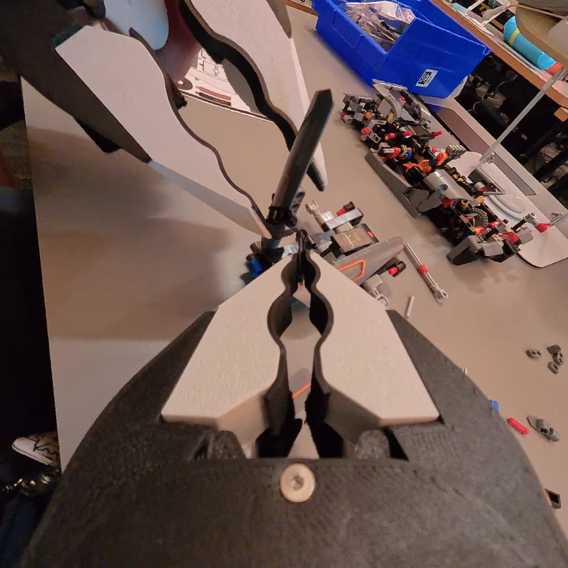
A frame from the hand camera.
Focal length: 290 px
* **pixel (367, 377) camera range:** 2.8 in
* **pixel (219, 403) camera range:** 2.6 in
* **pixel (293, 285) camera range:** 5.0 in
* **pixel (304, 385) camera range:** 6.6 in
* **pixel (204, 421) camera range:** 2.5 in
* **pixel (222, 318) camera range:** 3.6 in
